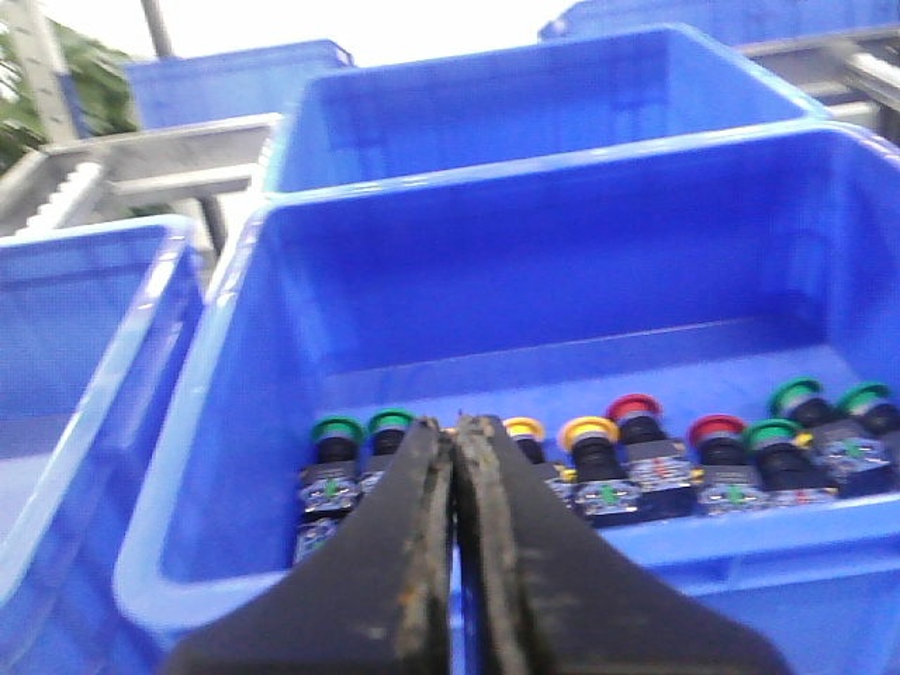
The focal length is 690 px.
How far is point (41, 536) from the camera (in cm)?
26.7
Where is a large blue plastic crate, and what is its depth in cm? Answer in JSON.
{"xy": [654, 83], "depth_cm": 75.0}
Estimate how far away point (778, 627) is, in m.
0.272
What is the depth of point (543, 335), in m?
0.562
